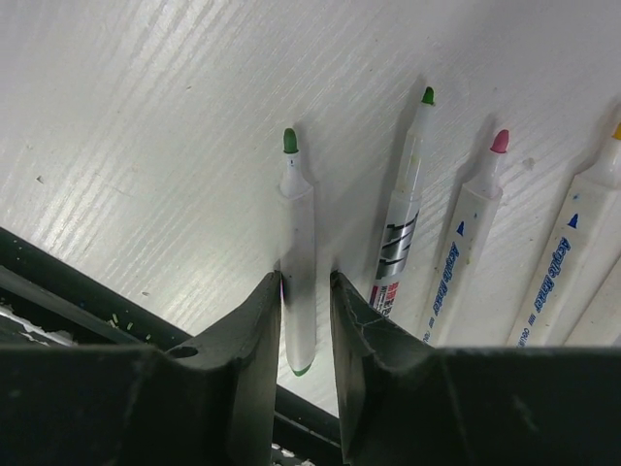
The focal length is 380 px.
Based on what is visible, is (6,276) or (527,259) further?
(6,276)

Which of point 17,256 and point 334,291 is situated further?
point 17,256

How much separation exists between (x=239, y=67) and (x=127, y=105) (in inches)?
1.50

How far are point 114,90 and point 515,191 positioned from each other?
0.131 m

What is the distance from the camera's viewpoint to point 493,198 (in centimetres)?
11.6

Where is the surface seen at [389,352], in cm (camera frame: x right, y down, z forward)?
(1.5, 2.3, 7.4)

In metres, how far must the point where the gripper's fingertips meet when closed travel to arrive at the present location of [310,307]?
0.014

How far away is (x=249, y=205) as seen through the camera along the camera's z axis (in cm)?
13.4

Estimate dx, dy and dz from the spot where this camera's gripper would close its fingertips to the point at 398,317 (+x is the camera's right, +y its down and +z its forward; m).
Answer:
(0.039, 0.018, 0.009)

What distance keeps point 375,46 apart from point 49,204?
12.8 cm

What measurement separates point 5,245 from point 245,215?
0.126 metres

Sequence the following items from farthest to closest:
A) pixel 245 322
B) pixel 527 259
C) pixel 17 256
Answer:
pixel 17 256, pixel 527 259, pixel 245 322

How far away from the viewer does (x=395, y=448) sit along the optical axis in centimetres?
5.0

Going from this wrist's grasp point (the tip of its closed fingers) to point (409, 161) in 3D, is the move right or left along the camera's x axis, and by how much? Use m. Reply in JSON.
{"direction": "right", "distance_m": 0.032}

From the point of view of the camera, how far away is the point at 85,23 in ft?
0.343

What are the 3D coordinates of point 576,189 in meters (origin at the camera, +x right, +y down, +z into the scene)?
(0.084, -0.014, 0.119)

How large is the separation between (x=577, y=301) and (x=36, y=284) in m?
0.247

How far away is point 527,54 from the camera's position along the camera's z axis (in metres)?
0.101

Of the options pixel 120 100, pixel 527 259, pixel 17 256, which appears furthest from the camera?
pixel 17 256

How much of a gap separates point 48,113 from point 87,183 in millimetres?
26

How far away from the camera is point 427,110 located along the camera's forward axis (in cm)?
10.7

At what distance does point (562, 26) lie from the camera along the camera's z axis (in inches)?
3.83

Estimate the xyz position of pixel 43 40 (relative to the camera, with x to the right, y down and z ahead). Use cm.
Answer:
(-7.7, -5.6, 10.8)

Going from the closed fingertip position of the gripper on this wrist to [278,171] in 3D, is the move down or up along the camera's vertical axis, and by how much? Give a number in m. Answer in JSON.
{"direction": "up", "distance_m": 0.038}

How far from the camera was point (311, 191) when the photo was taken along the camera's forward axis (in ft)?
0.421

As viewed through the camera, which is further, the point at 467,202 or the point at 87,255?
the point at 87,255

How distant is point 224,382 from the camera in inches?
1.99
